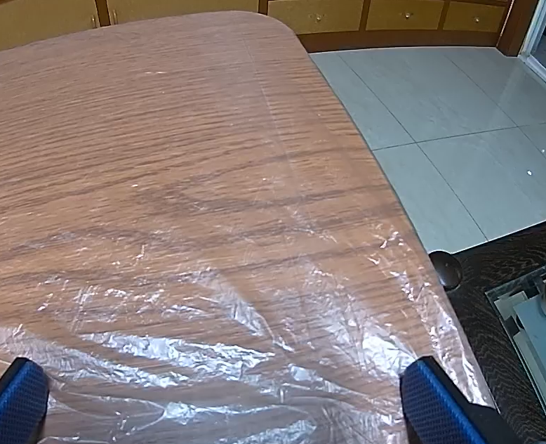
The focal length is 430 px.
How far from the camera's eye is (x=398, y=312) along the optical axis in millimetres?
130

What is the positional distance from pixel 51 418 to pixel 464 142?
1599mm

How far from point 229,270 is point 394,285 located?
5.4 cm

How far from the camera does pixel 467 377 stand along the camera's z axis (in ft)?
0.38

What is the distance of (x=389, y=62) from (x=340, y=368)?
73.22 inches

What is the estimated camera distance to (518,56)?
2.03m

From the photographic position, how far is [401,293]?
0.442 feet

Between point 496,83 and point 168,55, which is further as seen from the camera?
point 496,83

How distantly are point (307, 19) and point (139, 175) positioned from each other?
1.66 meters

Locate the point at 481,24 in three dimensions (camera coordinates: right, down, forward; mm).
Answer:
(1105, -1032, 1903)

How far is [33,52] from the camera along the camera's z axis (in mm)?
215

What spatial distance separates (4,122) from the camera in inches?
6.81

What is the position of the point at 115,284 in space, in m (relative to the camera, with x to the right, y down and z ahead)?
(-0.049, 0.019, 0.127)

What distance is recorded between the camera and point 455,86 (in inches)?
66.89

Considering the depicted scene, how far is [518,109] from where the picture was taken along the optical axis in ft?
5.48

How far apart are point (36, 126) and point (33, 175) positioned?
0.03 meters

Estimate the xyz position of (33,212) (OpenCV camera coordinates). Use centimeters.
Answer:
(-8.8, -0.4, 14.2)

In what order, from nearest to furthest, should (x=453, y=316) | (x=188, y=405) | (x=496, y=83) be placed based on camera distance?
(x=188, y=405), (x=453, y=316), (x=496, y=83)

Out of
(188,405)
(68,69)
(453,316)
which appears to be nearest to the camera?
(188,405)

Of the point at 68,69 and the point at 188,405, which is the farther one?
the point at 68,69

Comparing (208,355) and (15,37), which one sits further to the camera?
(15,37)

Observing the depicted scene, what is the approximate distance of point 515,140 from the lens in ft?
4.99

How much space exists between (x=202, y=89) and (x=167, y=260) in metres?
0.10
